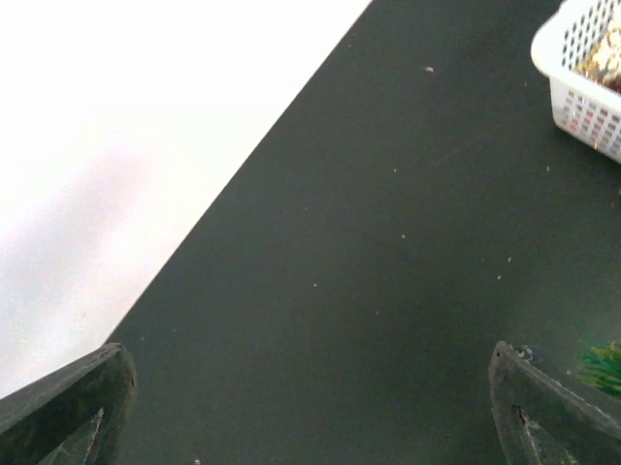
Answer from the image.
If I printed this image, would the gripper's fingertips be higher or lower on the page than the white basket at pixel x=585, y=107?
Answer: lower
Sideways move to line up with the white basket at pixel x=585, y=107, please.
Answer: 234 mm to the right
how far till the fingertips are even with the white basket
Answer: roughly 276 mm
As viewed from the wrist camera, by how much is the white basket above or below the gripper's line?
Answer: 31 mm up
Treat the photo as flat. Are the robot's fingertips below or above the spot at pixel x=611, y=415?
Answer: above
